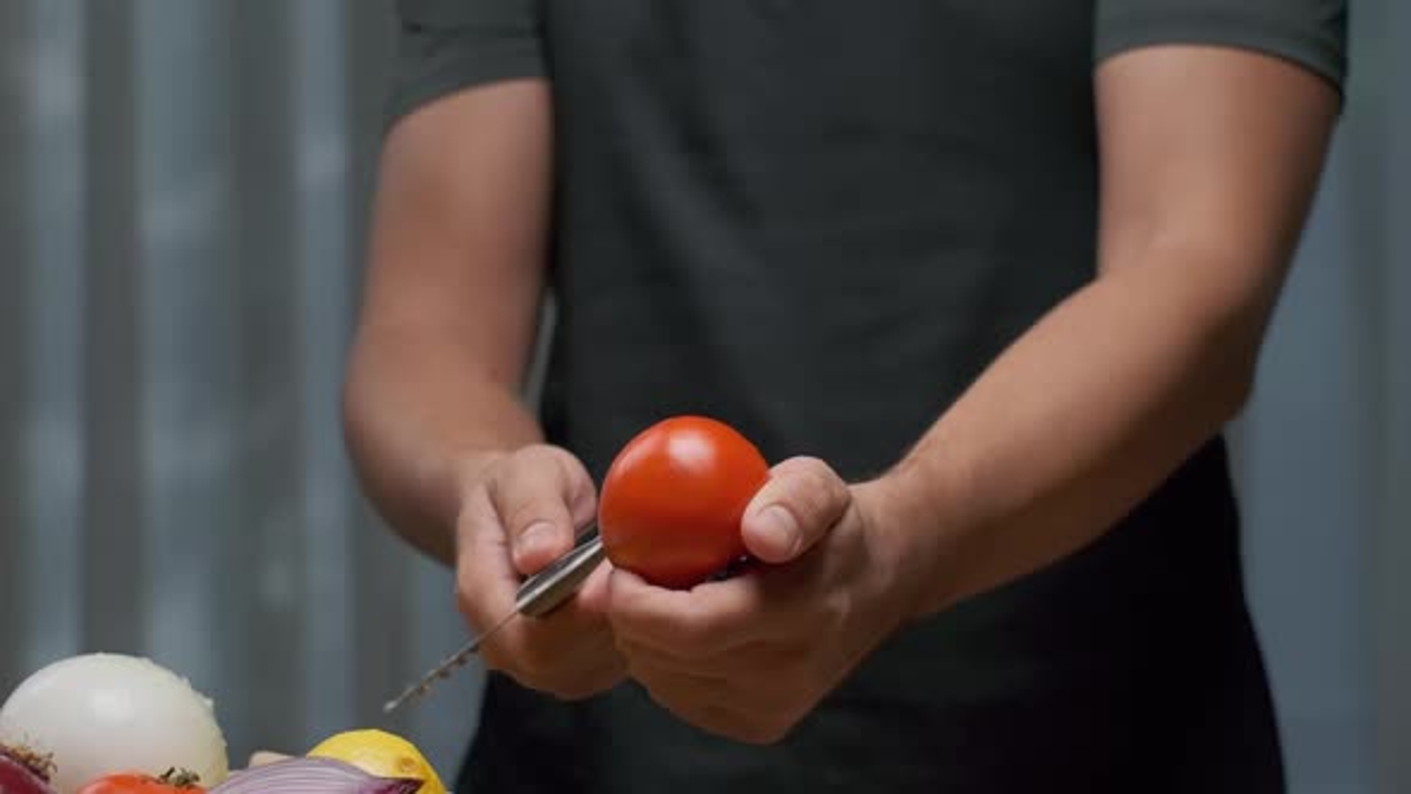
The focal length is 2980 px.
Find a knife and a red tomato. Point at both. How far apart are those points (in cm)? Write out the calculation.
Knife: at (524, 603), depth ≈ 129.8 cm
Red tomato: at (680, 501), depth ≈ 123.0 cm
Offset across the image ≈ 8.3 cm
Depth offset = 129.8 − 123.0 = 6.8 cm
Total distance = √(offset across the image² + depth offset²) = √(8.3² + 6.8²) = 10.7 cm
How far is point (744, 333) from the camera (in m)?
1.745
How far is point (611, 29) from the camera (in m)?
1.822
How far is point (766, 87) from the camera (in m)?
1.768
